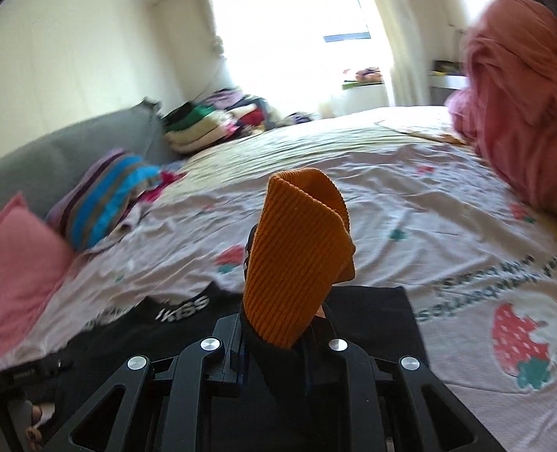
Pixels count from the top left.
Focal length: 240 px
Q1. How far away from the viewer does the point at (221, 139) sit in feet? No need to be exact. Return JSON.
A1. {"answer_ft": 6}

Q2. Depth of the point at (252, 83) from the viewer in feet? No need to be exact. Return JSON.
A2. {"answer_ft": 8}

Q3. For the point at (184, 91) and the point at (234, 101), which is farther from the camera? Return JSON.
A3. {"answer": "point at (184, 91)"}

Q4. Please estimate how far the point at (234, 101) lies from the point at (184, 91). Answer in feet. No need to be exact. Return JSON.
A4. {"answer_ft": 3}

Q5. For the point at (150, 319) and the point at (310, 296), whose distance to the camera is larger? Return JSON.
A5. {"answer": "point at (150, 319)"}

